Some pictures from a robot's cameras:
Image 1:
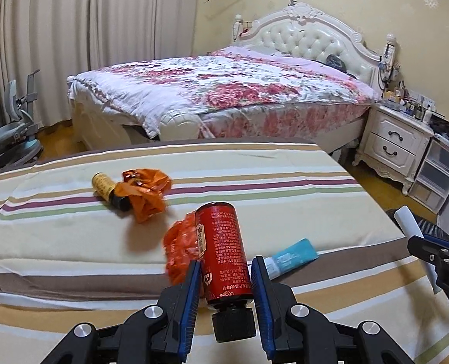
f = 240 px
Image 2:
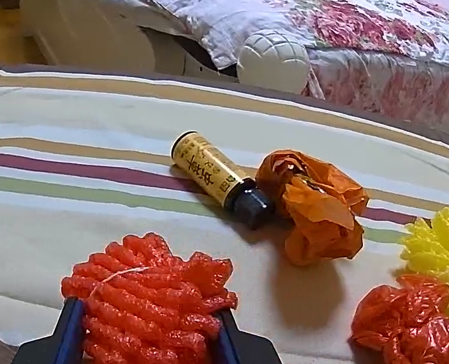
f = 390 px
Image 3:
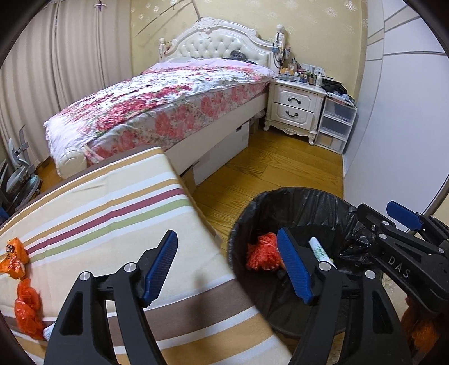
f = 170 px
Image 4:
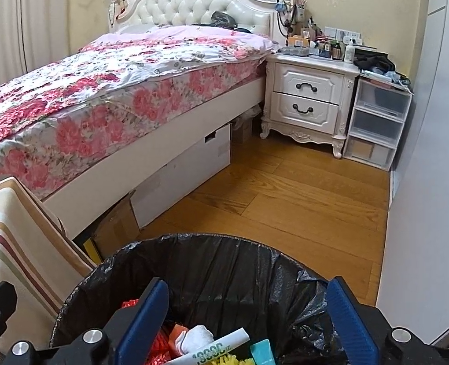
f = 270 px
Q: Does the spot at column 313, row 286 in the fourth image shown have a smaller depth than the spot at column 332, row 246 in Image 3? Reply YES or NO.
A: YES
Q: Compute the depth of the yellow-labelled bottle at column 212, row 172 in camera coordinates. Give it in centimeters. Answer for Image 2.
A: approximately 22.2 centimeters
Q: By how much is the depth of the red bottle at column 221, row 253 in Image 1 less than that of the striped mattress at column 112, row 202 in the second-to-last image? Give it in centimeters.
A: 8.1 centimeters
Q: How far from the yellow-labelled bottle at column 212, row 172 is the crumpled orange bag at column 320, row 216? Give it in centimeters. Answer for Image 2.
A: approximately 7.5 centimeters
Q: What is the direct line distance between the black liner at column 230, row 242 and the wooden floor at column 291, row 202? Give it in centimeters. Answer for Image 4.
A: approximately 97.1 centimeters
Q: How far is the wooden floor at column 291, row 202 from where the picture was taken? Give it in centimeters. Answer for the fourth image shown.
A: approximately 121.3 centimeters
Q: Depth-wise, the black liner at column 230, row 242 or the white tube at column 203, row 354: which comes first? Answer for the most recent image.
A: the white tube
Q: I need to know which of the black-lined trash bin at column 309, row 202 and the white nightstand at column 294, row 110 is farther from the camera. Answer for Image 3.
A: the white nightstand
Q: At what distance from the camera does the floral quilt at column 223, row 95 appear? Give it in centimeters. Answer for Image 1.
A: approximately 66.9 centimeters
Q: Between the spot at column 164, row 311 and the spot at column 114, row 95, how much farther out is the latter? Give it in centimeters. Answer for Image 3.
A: approximately 62.0 centimeters
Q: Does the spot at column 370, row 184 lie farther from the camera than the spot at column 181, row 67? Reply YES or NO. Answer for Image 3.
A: NO
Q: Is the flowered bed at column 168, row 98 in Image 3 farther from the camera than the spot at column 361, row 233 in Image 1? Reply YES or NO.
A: YES
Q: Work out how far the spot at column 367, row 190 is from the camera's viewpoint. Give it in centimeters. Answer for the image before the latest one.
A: approximately 64.1 centimeters
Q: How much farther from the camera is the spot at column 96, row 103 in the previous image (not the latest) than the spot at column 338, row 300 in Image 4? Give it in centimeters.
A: 58.9 centimeters
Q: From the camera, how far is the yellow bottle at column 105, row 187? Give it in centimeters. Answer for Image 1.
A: approximately 25.3 centimeters
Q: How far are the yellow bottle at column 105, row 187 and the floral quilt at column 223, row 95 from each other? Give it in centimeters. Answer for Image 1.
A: approximately 50.8 centimeters
